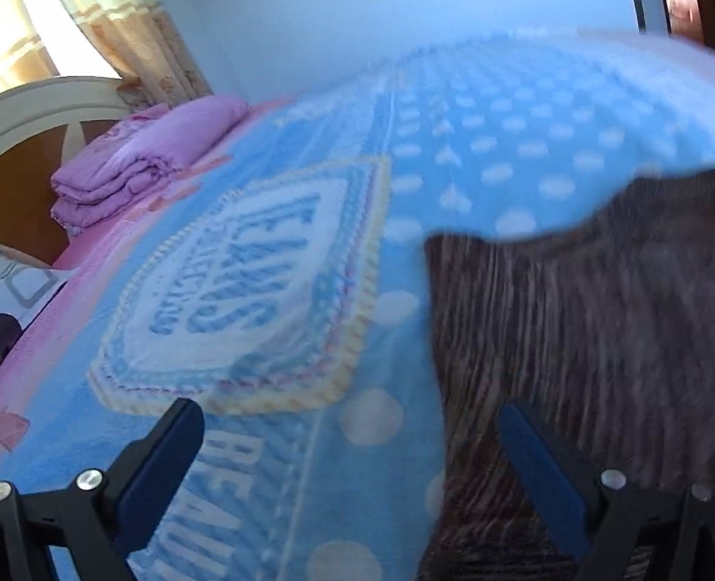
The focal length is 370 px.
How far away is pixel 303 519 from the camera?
0.135 metres

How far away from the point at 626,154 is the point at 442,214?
192 mm

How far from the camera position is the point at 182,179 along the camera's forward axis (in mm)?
659

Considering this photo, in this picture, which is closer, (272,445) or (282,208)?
(272,445)

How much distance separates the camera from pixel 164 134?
0.751m

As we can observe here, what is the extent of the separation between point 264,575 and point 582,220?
0.895 ft

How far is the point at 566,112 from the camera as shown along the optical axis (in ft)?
1.115

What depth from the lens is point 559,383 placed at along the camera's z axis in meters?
0.135

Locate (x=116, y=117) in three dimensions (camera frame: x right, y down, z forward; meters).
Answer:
(-0.849, -0.623, 0.986)

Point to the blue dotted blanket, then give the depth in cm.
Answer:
[298,225], 32.6 cm

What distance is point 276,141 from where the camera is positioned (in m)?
0.596

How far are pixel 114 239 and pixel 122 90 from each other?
35.89 inches

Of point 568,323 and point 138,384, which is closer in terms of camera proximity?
point 568,323

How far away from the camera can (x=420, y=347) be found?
18.7 cm

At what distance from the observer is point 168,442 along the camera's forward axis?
0.081m

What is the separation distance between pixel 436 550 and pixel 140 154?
2.915 ft

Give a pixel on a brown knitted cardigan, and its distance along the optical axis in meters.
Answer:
(629, 345), 0.133 meters

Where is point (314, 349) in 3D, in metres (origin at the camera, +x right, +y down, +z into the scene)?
(-0.025, 0.034, 0.208)

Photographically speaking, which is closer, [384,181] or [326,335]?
[326,335]
